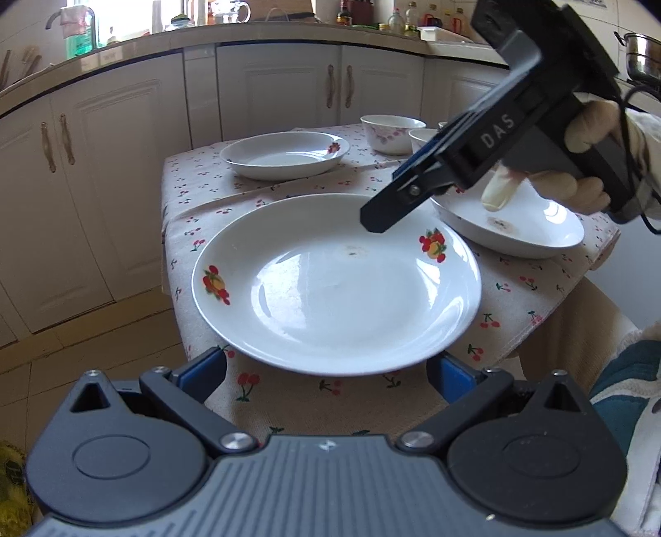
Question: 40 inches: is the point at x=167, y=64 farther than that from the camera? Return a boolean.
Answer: False

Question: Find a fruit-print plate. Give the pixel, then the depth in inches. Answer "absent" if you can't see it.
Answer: x=337, y=281, 8 inches

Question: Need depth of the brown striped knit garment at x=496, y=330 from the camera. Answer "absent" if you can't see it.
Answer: absent

